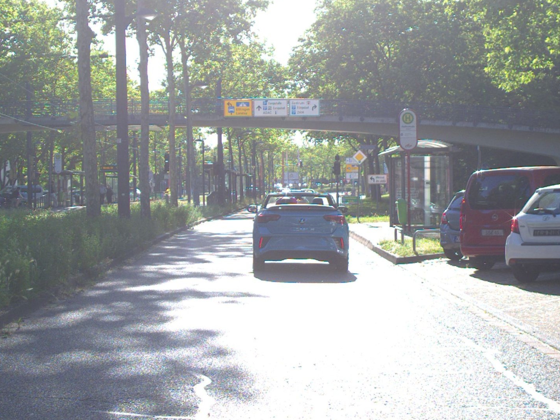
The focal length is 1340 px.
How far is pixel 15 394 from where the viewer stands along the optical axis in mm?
10010

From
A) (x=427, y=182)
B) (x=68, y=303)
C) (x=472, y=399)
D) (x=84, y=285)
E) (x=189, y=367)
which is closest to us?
(x=472, y=399)

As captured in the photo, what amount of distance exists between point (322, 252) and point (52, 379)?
13081mm

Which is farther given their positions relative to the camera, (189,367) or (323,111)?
(323,111)

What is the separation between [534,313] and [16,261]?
6294mm

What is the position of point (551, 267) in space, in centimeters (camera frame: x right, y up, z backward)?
(418, -87, -2066)

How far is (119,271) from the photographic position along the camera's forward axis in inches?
939

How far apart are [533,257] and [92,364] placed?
1008 centimetres

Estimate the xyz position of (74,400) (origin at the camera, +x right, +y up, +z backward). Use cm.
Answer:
(-148, -137, -965)

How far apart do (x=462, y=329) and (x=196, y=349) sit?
3.51 m

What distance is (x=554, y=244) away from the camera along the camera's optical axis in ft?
65.5

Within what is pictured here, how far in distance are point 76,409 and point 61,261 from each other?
8.93 m

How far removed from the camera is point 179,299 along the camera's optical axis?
18.4m

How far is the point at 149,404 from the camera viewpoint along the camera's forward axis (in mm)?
9505

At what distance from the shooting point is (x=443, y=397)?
32.9 ft

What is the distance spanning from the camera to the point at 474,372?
37.3ft

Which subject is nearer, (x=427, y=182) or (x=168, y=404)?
(x=168, y=404)

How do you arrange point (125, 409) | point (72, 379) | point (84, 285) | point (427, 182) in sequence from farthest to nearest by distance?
point (427, 182), point (84, 285), point (72, 379), point (125, 409)

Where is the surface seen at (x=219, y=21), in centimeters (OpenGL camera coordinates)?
(-260, 804, -5749)

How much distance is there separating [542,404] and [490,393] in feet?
2.19

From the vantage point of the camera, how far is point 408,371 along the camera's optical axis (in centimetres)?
1136

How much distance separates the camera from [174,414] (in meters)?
9.22
